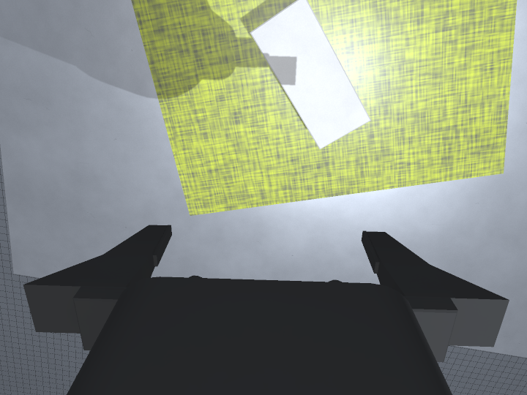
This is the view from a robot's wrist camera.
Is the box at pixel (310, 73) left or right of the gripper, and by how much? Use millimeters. 31 millimeters to the right, roughly.
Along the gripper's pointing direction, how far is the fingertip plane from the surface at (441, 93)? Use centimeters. 24.4 centimeters forward.
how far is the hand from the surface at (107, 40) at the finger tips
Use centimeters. Close to 29.3 centimeters.
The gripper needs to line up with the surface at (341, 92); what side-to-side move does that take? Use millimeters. 56 millimeters to the right, more or less.
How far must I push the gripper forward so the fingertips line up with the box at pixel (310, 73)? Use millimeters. Looks like 194 millimeters.
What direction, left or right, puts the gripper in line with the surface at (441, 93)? My answer: right.
